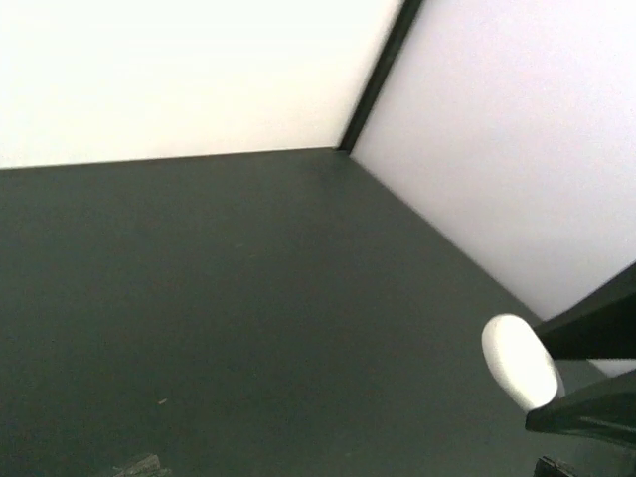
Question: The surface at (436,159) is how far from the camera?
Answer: 84.9cm

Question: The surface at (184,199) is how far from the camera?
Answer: 60.9cm

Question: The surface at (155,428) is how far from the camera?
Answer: 36.2cm

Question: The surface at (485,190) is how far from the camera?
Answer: 79.0cm

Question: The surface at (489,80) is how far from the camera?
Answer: 74.7cm

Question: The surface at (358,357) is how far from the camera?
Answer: 50.0cm

